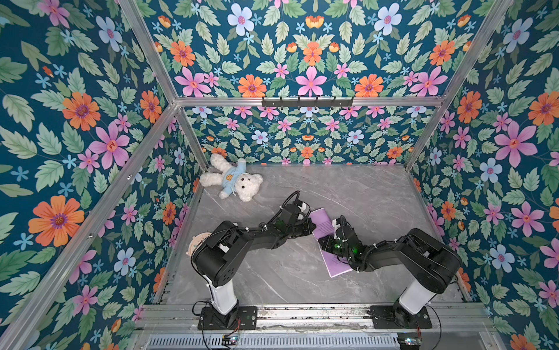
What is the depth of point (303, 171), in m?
1.21
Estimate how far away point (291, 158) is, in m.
1.22
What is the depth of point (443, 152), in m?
0.98
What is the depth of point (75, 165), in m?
0.55
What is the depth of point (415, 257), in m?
0.49
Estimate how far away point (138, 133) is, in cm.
76.5
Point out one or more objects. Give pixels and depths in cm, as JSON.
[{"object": "black hook rail on frame", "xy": [281, 103], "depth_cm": 93.2}, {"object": "white teddy bear blue shirt", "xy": [233, 178], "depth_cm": 105.5}, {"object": "aluminium front mounting rail", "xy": [153, 319], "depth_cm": 76.3}]
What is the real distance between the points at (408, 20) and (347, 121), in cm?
42.6
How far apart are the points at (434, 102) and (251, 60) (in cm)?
81.0
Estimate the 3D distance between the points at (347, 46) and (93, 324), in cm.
119.4
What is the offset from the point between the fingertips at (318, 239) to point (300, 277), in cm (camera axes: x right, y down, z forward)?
-8.0, 12.8, -9.2
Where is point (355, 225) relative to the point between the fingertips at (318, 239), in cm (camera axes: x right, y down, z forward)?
17.6, -5.0, 4.2
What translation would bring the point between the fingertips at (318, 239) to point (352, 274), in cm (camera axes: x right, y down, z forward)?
13.0, 11.9, -8.6
